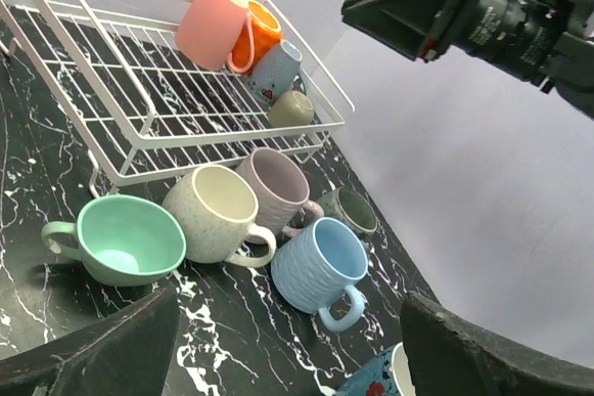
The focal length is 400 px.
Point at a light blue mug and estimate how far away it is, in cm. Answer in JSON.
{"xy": [318, 266], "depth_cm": 46.5}
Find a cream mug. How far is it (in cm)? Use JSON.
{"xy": [223, 199], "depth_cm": 44.8}
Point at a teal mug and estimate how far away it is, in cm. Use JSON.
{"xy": [132, 243], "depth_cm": 39.6}
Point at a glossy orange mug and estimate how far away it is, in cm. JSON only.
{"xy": [260, 36], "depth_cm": 62.2}
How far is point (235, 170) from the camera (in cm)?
49.6
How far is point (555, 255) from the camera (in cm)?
65.1
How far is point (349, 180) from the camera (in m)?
0.804
